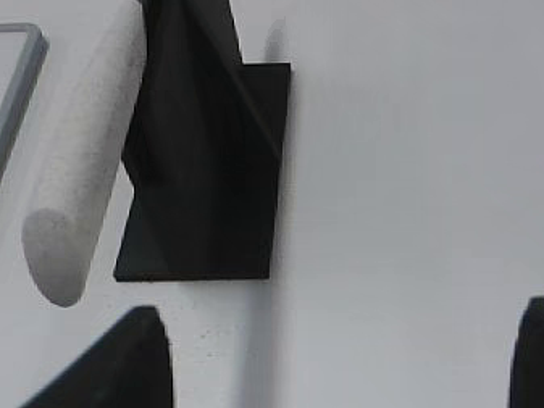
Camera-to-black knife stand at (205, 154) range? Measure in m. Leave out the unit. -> 0.400
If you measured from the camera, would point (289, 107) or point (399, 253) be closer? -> point (399, 253)
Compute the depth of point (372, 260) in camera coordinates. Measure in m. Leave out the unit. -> 0.397
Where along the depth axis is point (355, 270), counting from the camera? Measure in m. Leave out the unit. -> 0.395
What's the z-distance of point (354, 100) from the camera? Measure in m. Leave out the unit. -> 0.468
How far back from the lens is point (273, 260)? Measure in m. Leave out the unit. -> 0.405
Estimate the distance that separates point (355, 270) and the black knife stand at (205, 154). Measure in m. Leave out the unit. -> 0.095
